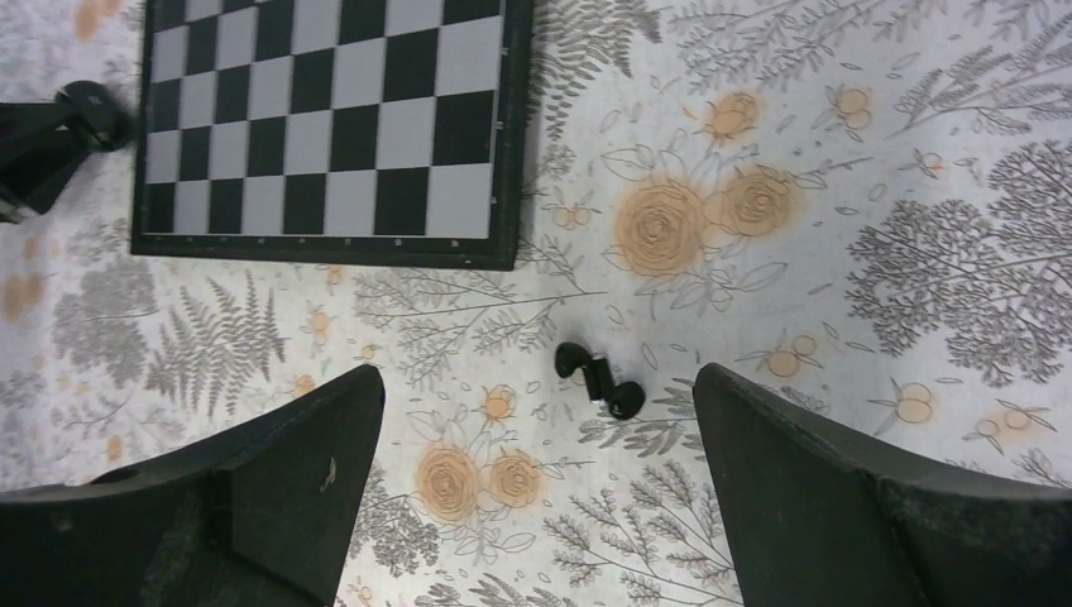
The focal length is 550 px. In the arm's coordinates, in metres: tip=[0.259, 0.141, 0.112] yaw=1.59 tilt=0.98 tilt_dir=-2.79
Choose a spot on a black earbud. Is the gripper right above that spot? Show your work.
Black earbud: at (623, 397)
Going straight down, the gripper lands at: (646, 356)
Error right in the picture: about -0.008 m
Error up in the picture: about -0.018 m
Picture right, in the arm's axes = (cos(yaw), sin(yaw)) = (cos(1.59), sin(1.59)) = (-0.019, 1.000)
Picture up, in the arm's axes = (-sin(yaw), cos(yaw)) = (-1.000, -0.019)
Move = error right * picture right + error up * picture up = -0.008 * (-0.019, 1.000) + (-0.018) * (-1.000, -0.019) = (0.018, -0.008) m
Target = tip + move = (0.259, 0.141) + (0.018, -0.008) = (0.277, 0.133) m
Distance to move = sqrt(0.018^2 + (-0.008)^2) = 0.01970 m
Lined up (within 0.02 m)? 0.01970 < 0.02, so yes
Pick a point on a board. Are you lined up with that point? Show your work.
Board: at (333, 108)
Going straight down, the gripper lands at: (646, 356)
Error right in the picture: about -0.170 m
Error up in the picture: about 0.136 m
Picture right, in the arm's axes = (cos(yaw), sin(yaw)) = (cos(1.59), sin(1.59)) = (-0.019, 1.000)
Picture up, in the arm's axes = (-sin(yaw), cos(yaw)) = (-1.000, -0.019)
Move = error right * picture right + error up * picture up = -0.170 * (-0.019, 1.000) + 0.136 * (-1.000, -0.019) = (-0.133, -0.173) m
Target = tip + move = (0.259, 0.141) + (-0.133, -0.173) = (0.126, -0.032) m
Distance to move = sqrt((-0.133)^2 + (-0.173)^2) = 0.218 m
Lined up (within 0.02 m)? 0.218 >= 0.02, so no
